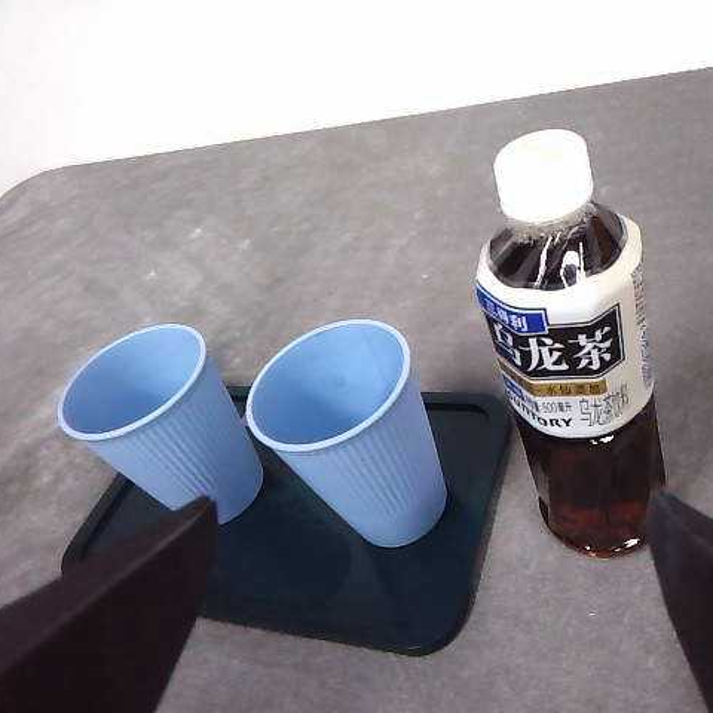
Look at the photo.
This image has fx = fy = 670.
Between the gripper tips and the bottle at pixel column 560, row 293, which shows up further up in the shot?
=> the bottle at pixel column 560, row 293
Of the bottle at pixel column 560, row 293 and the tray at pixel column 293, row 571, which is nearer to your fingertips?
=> bottle
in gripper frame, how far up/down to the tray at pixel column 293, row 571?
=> 17.5 cm down
